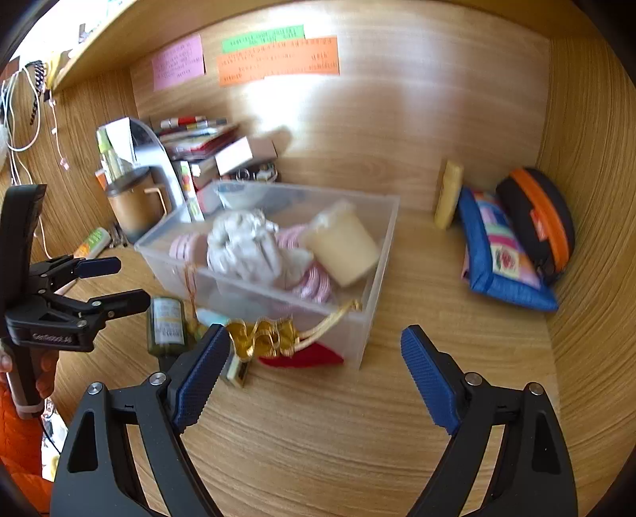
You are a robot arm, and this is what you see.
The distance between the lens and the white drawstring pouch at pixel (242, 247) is 0.172 m.
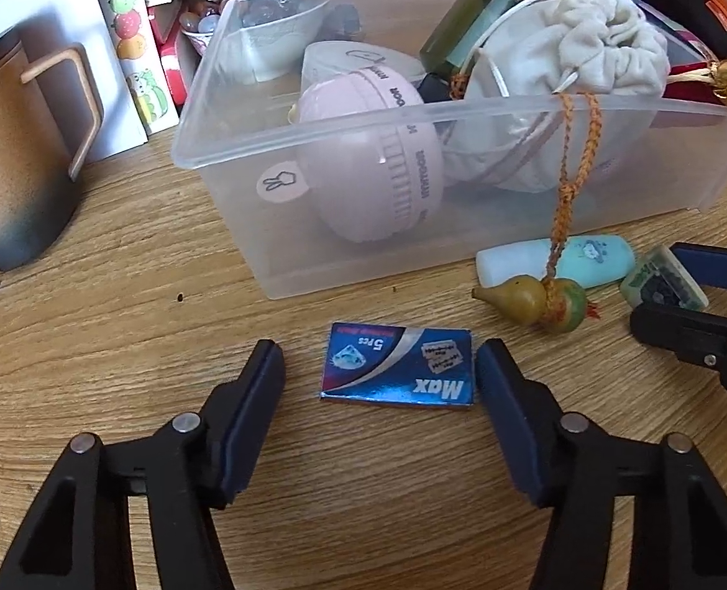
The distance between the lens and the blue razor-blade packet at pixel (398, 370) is 0.118 m.
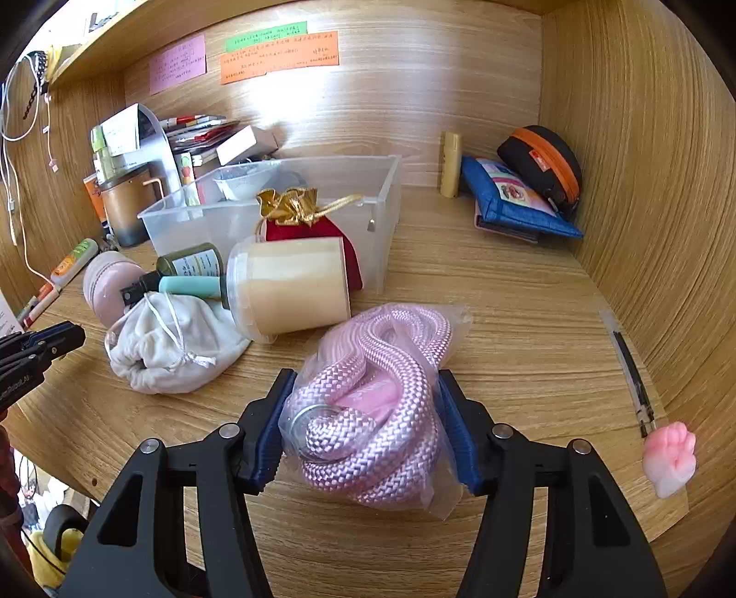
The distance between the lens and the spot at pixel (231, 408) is 0.145 m.
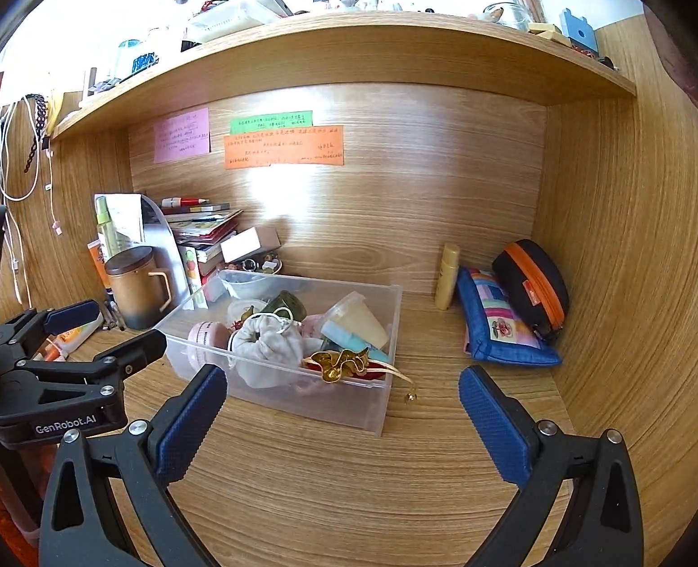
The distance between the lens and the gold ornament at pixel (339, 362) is 0.201 m.
